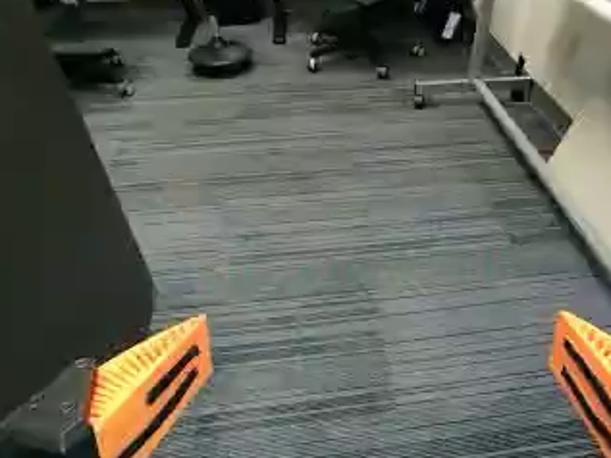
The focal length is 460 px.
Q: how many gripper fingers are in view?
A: Two
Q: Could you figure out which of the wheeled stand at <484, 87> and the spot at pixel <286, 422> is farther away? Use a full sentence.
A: Given the wheeled stand at <484, 87> and the spot at pixel <286, 422>, the farther one from the lens is the wheeled stand at <484, 87>.
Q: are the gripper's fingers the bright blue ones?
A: No, they're orange with black slots
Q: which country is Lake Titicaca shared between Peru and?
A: Bolivia
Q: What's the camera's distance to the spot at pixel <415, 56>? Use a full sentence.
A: Measured from the camera, the spot at pixel <415, 56> is 2.50m away.
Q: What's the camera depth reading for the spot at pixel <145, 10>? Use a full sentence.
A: The spot at pixel <145, 10> lies at roughly 3.25m from the camera.
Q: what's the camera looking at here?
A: An office-type floor with dark striped carpet, mostly clear in the middle. Wheeled chair bases and a round black base sit along the far side, with a metal frame on casters on the right and a large dark panel on the left. Two gripper fingers reach in from the bottom corners.
